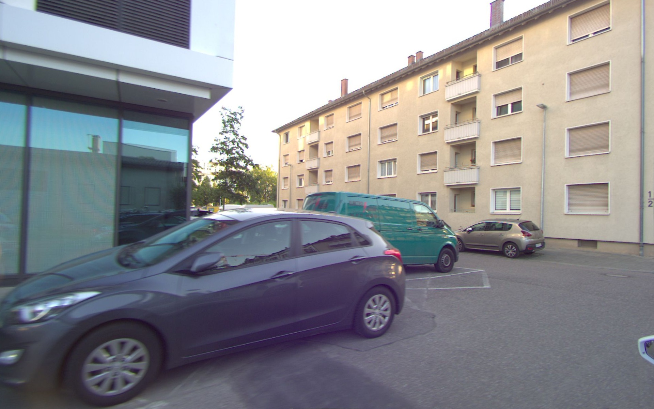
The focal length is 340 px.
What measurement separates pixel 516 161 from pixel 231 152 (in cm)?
1736

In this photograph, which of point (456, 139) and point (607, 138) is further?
point (456, 139)

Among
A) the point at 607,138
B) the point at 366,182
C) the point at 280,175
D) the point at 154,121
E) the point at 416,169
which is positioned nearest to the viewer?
the point at 154,121

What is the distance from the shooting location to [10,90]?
5791mm

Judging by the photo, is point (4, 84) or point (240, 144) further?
point (240, 144)

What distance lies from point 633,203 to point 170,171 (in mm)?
23601

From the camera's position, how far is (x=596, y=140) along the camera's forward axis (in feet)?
53.1

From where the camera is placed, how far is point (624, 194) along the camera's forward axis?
15.0 meters

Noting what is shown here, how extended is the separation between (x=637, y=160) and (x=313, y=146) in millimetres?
28393

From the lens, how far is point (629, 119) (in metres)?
15.0

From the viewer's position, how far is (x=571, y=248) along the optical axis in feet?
54.4

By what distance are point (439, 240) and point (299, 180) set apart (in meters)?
33.2

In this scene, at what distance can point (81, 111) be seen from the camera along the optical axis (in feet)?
20.5

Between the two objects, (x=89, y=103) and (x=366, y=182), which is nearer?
(x=89, y=103)

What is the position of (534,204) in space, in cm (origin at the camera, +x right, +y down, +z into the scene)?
(1106, -12, 1809)

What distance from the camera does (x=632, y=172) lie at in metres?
14.8

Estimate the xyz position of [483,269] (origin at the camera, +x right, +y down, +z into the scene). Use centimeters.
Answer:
(458, 177, 997)

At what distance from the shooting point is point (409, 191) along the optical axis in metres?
25.3

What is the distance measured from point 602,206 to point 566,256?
145 inches

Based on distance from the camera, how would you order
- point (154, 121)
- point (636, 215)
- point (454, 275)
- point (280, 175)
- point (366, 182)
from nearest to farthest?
point (154, 121), point (454, 275), point (636, 215), point (366, 182), point (280, 175)

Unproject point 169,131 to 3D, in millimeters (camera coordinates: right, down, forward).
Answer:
(-3279, -1482, 6883)

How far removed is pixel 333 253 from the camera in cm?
373

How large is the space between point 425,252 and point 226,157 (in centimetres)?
1723
